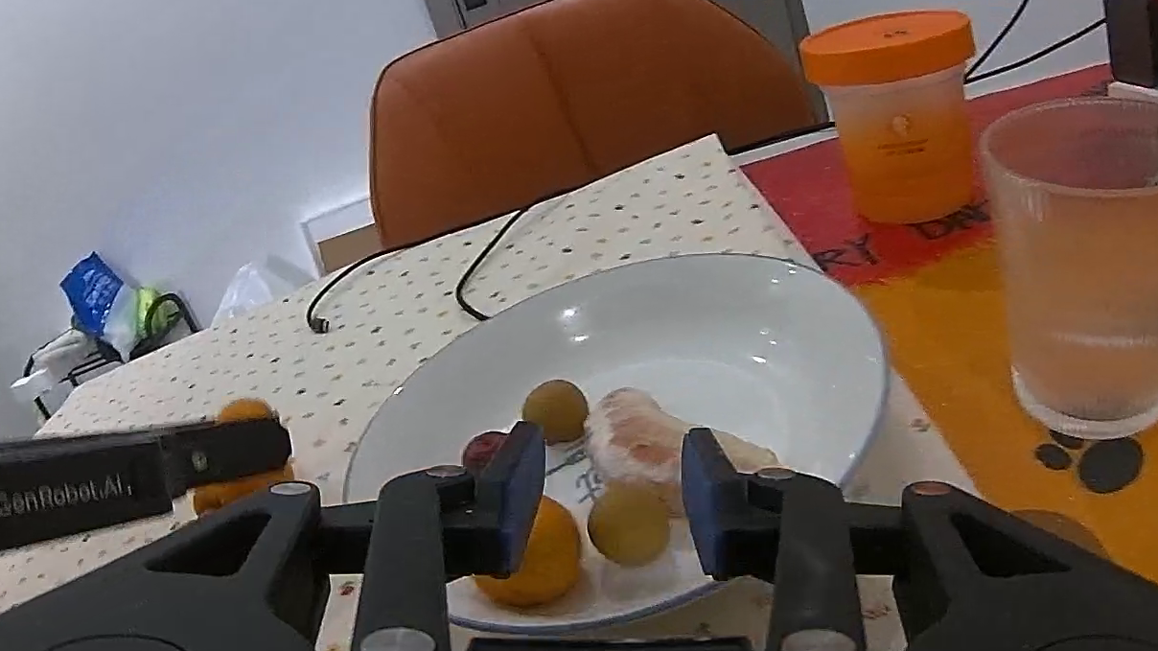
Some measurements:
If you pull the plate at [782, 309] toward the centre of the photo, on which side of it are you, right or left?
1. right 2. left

2

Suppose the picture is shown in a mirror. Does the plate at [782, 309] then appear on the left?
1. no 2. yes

2

